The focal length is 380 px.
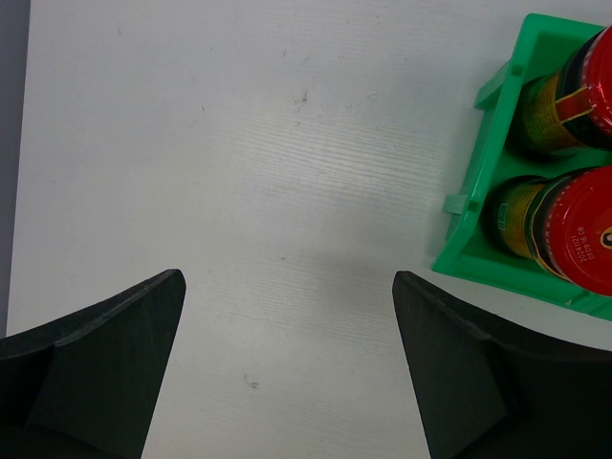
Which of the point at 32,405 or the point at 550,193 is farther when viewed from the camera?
the point at 550,193

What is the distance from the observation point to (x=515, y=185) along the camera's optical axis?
274 mm

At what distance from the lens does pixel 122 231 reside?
0.375 metres

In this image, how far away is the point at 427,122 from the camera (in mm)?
318

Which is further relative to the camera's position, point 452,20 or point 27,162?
point 27,162

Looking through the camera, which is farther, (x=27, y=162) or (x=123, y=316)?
(x=27, y=162)

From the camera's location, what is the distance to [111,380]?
0.307 feet

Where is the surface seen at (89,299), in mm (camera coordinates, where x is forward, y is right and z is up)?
(389, -224, -68)

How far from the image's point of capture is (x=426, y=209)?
1.065ft

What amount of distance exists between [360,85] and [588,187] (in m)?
0.201

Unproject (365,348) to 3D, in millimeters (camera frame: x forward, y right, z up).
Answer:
(345, 59, -105)

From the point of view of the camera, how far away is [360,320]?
34.3cm

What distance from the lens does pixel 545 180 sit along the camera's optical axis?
0.243 metres

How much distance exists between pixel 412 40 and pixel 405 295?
265mm

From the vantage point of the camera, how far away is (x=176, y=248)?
0.367 m

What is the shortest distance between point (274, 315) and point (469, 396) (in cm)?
28.2

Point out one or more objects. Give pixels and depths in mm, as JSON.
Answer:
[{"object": "tray", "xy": [469, 216], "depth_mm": 246}]

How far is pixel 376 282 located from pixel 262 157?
15.4 centimetres
